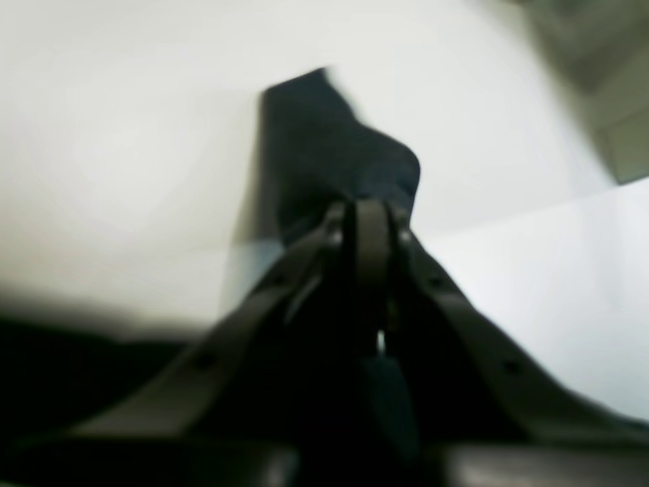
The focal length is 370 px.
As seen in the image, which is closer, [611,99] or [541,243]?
[541,243]

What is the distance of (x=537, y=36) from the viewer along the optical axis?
524 mm

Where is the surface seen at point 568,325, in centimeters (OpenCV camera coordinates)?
(24.6, 8.3, 34.7)

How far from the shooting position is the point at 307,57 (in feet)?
0.94

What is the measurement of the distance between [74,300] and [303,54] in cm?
22.6

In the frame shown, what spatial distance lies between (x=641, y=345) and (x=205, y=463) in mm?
558

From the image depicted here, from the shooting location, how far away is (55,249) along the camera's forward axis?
0.576ft

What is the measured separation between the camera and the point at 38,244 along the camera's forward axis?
0.17 m

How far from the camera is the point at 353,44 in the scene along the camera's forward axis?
0.32 m

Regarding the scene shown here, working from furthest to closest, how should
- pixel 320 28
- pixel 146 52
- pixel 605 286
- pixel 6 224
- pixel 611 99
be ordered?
1. pixel 611 99
2. pixel 605 286
3. pixel 320 28
4. pixel 146 52
5. pixel 6 224

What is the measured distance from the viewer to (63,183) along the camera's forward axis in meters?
0.19

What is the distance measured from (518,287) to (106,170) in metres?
0.33

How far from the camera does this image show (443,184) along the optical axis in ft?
1.03

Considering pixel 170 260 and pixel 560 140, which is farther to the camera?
pixel 560 140

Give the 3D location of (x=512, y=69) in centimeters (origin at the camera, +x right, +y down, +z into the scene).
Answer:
(24.2, -22.4, 45.2)

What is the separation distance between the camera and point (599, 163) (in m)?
0.50

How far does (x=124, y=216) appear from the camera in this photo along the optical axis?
0.19 metres

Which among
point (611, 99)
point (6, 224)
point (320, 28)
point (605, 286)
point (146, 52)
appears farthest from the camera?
point (611, 99)

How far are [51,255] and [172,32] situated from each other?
0.507ft

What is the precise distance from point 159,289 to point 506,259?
28.5cm

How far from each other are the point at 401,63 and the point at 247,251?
243 mm

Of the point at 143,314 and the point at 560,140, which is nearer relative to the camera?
the point at 143,314

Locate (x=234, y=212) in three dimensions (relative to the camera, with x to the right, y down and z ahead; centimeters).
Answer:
(-5.1, -1.8, 21.9)
